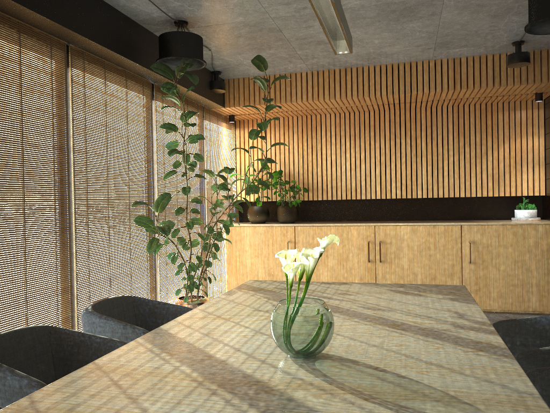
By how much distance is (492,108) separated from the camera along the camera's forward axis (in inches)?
288

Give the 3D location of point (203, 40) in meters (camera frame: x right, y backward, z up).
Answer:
(-0.82, -5.47, 1.90)

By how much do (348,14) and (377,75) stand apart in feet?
6.35

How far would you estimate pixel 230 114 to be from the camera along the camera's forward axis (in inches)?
304

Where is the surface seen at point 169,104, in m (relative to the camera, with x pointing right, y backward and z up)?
(-1.33, -6.06, 1.30)

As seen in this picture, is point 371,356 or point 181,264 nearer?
point 371,356

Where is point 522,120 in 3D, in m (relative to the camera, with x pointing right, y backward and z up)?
(3.73, -7.17, 1.29)

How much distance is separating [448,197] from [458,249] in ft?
3.21

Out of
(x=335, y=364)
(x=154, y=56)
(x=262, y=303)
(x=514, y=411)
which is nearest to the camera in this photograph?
(x=514, y=411)

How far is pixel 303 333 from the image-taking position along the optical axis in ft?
6.66

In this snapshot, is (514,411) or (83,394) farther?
(83,394)

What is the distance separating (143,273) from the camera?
5.38 metres

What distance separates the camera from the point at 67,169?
4.19 m

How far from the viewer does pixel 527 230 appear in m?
6.62

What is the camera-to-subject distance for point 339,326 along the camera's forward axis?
2.65 metres

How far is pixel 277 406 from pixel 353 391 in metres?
0.30

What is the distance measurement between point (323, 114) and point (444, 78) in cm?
216

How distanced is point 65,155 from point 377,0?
10.4ft

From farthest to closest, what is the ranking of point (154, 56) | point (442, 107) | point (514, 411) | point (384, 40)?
point (442, 107)
point (384, 40)
point (154, 56)
point (514, 411)

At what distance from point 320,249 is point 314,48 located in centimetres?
427

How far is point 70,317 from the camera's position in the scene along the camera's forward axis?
419cm

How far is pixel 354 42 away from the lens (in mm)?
5636

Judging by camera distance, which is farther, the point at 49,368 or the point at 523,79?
the point at 523,79
